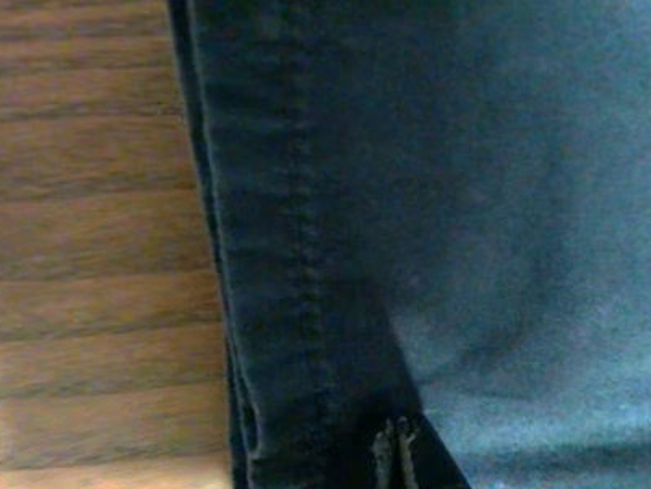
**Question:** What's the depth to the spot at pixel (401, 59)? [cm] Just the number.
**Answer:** 8.1

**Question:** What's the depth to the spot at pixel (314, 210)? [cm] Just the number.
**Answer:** 8.6

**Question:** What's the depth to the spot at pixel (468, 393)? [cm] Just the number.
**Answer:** 9.3

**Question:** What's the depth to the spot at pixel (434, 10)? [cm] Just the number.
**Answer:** 7.9

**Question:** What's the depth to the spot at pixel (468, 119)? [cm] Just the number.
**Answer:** 8.4

